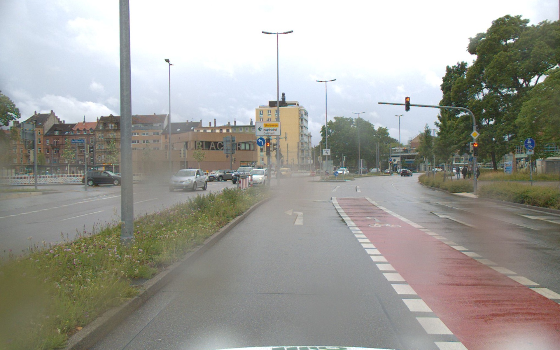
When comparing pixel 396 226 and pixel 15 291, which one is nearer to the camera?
pixel 15 291

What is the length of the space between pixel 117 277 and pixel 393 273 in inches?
152

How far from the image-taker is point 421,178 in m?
53.4

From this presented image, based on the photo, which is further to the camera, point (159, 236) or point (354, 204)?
point (354, 204)

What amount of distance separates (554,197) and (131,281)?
742 inches

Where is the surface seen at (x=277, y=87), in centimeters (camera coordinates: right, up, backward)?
(-57, 673, -3938)

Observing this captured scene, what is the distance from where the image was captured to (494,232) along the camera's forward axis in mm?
11837

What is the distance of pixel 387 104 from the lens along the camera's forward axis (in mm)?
30387

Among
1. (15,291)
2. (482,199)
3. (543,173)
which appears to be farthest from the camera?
(543,173)

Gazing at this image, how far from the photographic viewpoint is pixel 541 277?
697 cm

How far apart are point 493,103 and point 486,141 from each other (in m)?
4.66

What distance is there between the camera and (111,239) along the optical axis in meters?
8.32

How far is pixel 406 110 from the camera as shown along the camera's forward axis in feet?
98.9

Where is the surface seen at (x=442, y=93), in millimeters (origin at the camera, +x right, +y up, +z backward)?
(22918, 10902, -68491)

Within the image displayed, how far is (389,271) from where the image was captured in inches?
283

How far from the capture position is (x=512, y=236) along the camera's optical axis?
11.1 meters

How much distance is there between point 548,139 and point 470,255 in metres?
22.9

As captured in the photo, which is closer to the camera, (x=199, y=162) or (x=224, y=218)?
(x=224, y=218)

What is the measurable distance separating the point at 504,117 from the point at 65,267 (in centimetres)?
5989

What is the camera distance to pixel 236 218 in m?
13.3

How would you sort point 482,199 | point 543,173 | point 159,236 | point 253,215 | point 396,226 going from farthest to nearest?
point 543,173 → point 482,199 → point 253,215 → point 396,226 → point 159,236

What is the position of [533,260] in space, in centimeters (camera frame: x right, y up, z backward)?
(436, -147, -827)

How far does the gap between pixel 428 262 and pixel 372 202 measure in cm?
1438
